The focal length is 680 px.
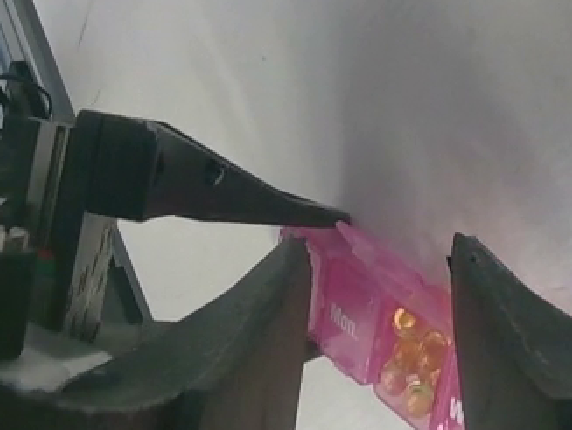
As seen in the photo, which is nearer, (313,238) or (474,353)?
(474,353)

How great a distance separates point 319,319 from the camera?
243mm

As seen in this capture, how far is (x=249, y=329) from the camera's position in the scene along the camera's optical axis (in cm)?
9.4

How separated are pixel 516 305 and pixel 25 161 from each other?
11.3 centimetres

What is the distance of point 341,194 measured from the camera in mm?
258

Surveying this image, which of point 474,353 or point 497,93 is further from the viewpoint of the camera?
point 497,93

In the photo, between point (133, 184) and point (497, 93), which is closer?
point (133, 184)

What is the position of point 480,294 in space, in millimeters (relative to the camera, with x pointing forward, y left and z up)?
(104, -30, -12)

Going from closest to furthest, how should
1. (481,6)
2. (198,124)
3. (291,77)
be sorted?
(481,6), (291,77), (198,124)

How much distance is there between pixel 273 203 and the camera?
213mm

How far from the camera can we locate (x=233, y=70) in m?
0.306

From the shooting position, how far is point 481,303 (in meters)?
0.102

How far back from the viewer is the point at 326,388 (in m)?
0.293

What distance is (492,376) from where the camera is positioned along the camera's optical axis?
0.302ft

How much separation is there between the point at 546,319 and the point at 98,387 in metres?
0.058

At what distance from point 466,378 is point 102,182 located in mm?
89

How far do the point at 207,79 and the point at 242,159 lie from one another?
4.5 centimetres

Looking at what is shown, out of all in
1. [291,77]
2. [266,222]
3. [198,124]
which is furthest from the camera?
[198,124]

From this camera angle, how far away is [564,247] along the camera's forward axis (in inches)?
7.05

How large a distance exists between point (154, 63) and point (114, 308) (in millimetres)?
182

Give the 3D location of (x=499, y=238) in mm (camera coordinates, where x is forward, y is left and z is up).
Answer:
(198, -64, -7)

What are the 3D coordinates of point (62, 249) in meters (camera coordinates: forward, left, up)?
(0.158, 0.048, -0.007)
